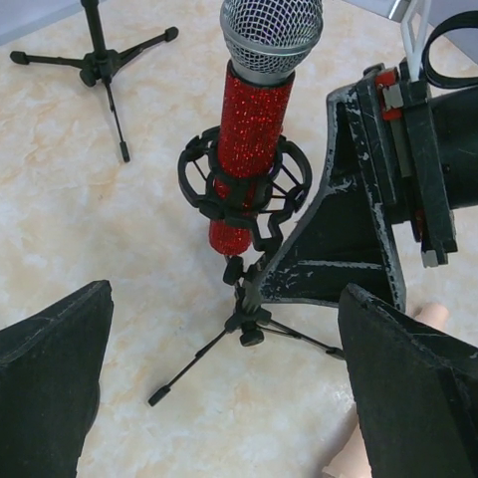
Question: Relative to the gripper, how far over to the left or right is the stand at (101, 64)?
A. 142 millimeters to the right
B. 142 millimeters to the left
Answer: B. 142 millimeters to the left

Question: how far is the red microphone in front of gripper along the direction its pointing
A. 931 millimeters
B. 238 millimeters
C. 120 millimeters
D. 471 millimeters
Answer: C. 120 millimeters

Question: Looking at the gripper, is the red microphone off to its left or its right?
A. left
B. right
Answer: B. right

